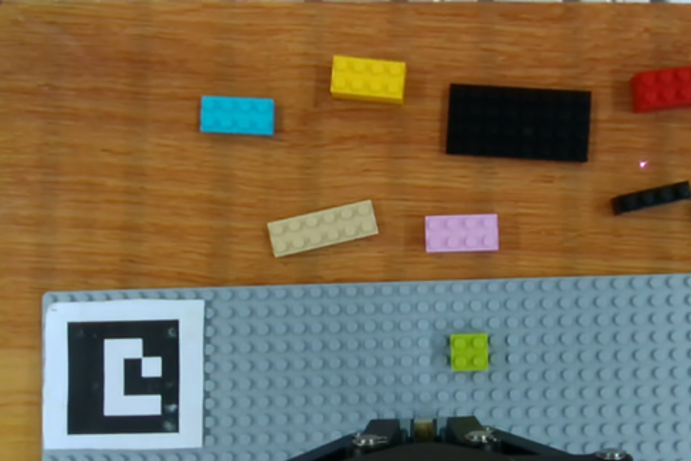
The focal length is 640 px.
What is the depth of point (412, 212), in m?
0.293
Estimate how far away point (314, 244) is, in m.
0.288
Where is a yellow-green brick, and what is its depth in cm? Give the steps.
Location: (468, 352)
Edge pixels: (450, 352), (487, 352)
Size in the image = 487 − 450 = 37 px
Physical size ≈ 1.6 cm
Depth = focal length × physical size / size in the image = 640 × 1.6 / 37 = 27.7 cm
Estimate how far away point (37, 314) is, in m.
0.292
